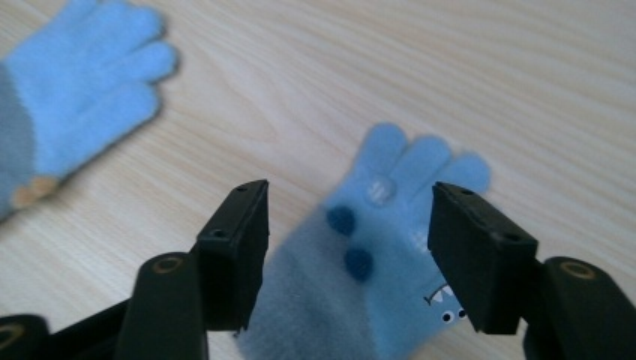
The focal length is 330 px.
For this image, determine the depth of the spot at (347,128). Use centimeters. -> 16.3
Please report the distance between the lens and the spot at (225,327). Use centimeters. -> 7.3
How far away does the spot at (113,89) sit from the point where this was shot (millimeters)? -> 162
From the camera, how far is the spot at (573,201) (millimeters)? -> 150
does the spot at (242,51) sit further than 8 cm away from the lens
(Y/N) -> Y
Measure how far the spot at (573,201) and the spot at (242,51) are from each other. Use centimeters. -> 18.0
